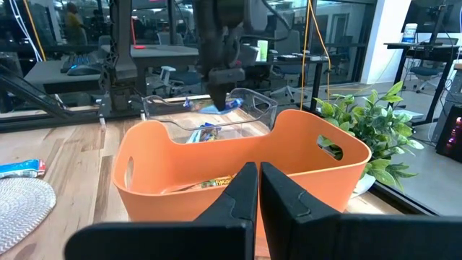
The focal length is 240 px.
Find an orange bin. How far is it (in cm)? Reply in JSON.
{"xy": [170, 165], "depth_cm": 37.2}
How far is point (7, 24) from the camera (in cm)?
305.6
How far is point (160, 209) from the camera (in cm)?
20.0
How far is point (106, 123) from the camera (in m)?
0.676
